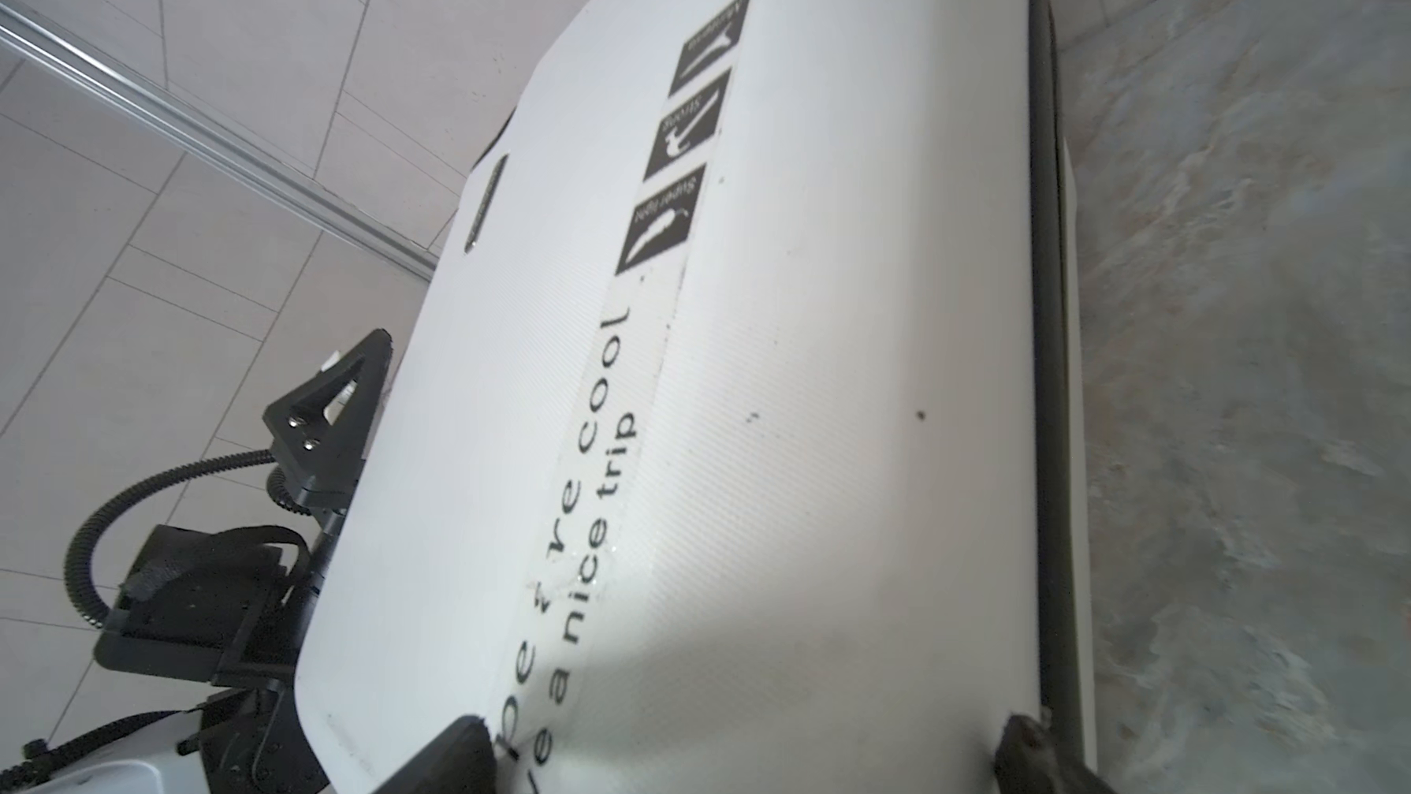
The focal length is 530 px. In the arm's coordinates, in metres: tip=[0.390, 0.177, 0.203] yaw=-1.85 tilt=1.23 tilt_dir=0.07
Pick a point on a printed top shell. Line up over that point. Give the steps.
Printed top shell: at (779, 426)
Going straight down, the gripper lands at: (722, 749)
Error right in the image ≈ 0.031 m
Error up in the image ≈ 0.039 m
Image right, in the arm's axes = (cos(yaw), sin(yaw)) = (cos(-1.85), sin(-1.85)) = (-0.276, -0.961)
Image up, in the arm's axes = (-sin(yaw), cos(yaw)) = (0.961, -0.276)
Move = error right * image right + error up * image up = 0.031 * (-0.276, -0.961) + 0.039 * (0.961, -0.276) = (0.029, -0.041) m
Target = tip + move = (0.390, 0.177) + (0.029, -0.041) = (0.419, 0.136) m
Distance to move = sqrt(0.029^2 + (-0.041)^2) = 0.050 m
Already lined up (within 0.02 m)? 0.050 >= 0.02, so no
